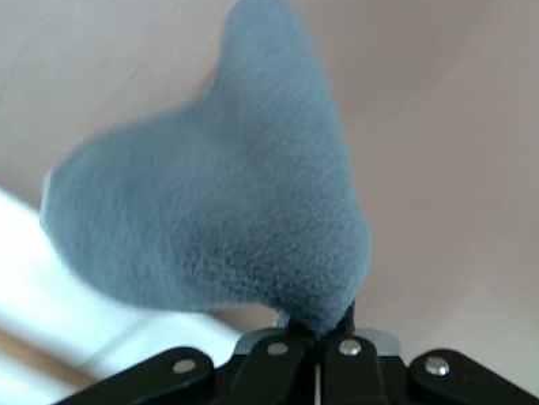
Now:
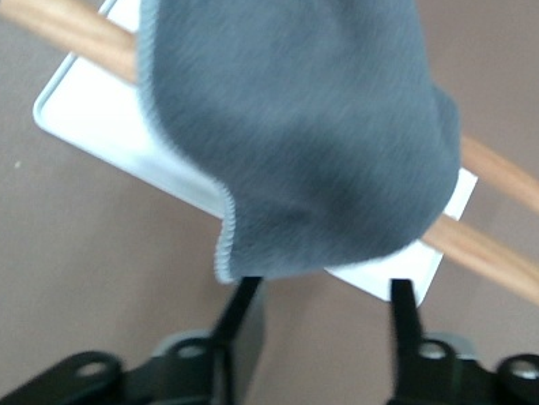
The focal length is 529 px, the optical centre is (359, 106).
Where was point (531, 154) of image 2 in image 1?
hidden
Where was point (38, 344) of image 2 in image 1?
out of view
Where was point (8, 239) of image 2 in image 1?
out of view
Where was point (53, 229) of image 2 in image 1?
out of view
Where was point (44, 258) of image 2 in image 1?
out of view
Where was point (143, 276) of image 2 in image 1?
out of view
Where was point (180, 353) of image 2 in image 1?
on the gripper
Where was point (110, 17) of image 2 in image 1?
out of view
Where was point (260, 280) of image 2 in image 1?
on the gripper
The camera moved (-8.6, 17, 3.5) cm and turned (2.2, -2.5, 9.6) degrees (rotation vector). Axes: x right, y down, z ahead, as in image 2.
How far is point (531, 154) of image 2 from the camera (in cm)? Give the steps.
Same point in image 1: hidden, so can't triangulate
Depth by eye ≈ 36.1 cm
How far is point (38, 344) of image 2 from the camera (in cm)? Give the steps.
Same point in image 1: out of view, so can't triangulate
Depth by eye ≈ 24.3 cm
